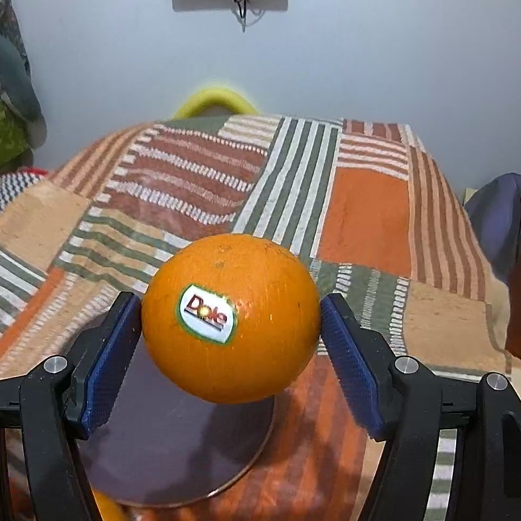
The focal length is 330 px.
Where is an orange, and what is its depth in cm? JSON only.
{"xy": [233, 318], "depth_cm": 9.4}
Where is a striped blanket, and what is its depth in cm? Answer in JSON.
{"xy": [292, 195], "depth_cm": 42.9}
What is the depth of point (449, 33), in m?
0.846
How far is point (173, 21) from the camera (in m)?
1.051
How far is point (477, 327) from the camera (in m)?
0.283
